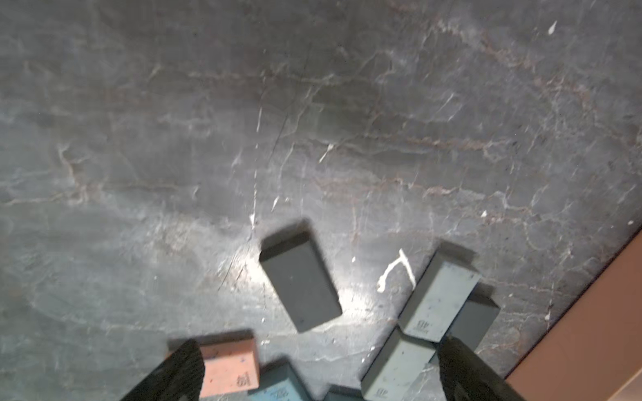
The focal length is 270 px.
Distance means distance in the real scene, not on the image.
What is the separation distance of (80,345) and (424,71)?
0.647ft

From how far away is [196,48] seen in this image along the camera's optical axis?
99 millimetres

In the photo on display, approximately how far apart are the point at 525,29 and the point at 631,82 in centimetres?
6.3

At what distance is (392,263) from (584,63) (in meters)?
0.119

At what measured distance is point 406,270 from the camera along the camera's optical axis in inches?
5.67

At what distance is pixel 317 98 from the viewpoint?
11.0 centimetres

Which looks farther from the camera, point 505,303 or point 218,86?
point 505,303

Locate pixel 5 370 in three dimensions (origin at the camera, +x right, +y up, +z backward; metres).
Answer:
(-0.152, -0.077, -0.132)

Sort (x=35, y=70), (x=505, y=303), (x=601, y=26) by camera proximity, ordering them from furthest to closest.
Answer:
(x=505, y=303), (x=601, y=26), (x=35, y=70)

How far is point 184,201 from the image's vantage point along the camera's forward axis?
116 millimetres

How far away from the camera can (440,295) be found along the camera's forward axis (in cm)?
14.0

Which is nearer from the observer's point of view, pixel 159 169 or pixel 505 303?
pixel 159 169

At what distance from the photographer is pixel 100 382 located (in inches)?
5.57

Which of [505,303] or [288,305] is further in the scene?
[505,303]

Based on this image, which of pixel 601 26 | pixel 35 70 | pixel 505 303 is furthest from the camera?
pixel 505 303

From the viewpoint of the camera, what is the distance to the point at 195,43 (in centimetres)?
9.8

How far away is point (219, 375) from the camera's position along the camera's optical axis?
0.452 ft

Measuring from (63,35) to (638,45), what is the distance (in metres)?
0.229

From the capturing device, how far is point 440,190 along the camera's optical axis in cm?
13.1

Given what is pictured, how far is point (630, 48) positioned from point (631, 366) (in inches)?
5.52

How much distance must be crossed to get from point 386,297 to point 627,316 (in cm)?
12.3

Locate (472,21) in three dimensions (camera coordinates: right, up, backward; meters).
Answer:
(0.060, 0.066, -0.108)

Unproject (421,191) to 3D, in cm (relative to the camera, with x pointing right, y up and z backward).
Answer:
(4.8, 0.4, -13.0)
